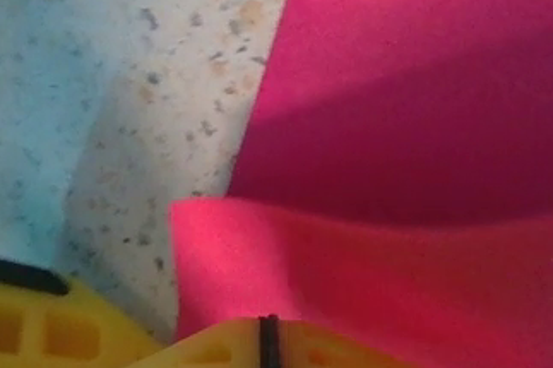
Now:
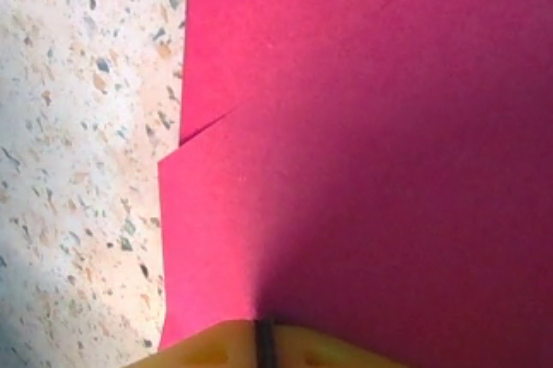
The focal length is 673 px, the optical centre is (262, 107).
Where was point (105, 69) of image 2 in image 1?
[154, 82]
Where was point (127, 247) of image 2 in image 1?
[145, 241]
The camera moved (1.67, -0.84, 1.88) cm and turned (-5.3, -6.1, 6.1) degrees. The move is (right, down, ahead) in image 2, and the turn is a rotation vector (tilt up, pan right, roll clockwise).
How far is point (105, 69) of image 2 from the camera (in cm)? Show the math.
Same point in image 1: (154, 82)
Lens distortion: small
Without the rotation = (154, 82) rotated by (5.3, 6.1, -6.1) degrees = (221, 28)
Shift in x = 221 - 105 = 116 px
Pixels from centre = 221 - 262 = -41 px
Depth = (focal length * move right - pixels from centre * move ahead) / shift = (673 * 1.67 - (-41) * 1.88) / 116 = (1123.91 - (-77.08)) / 116 = 1200.99 / 116 = 10.4 cm
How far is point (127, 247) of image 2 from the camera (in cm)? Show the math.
Same point in image 1: (145, 241)
Lens distortion: small
Without the rotation = (145, 241) rotated by (5.3, 6.1, -6.1) degrees = (230, 184)
Shift in x = 230 - 127 = 103 px
Pixels from centre = 230 - 262 = -32 px
Depth = (focal length * move right - pixels from centre * move ahead) / shift = (673 * 1.67 - (-32) * 1.88) / 103 = (1123.91 - (-60.16)) / 103 = 1184.07 / 103 = 11.5 cm
